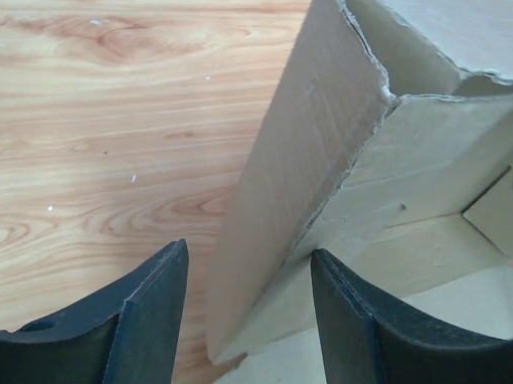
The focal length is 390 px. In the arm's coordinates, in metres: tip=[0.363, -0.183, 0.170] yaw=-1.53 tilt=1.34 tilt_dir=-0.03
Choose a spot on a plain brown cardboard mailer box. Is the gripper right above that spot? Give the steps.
Plain brown cardboard mailer box: at (418, 100)
Going straight down, the gripper lands at: (191, 320)
Error right in the picture ≈ 0.021 m
Error up in the picture ≈ 0.015 m
Picture right, in the arm's axes = (cos(yaw), sin(yaw)) = (cos(-1.53), sin(-1.53)) = (0.041, -0.999)
Picture up, in the arm's axes = (-sin(yaw), cos(yaw)) = (0.999, 0.041)
Move = error right × picture right + error up × picture up = 0.021 × (0.041, -0.999) + 0.015 × (0.999, 0.041) = (0.016, -0.020) m
New position = tip + move = (0.363, -0.183) + (0.016, -0.020) = (0.379, -0.203) m
Length of the move = √(0.016² + (-0.020)²) = 0.026 m
Lined up (within 0.02 m)? 0.026 ≥ 0.02, so no
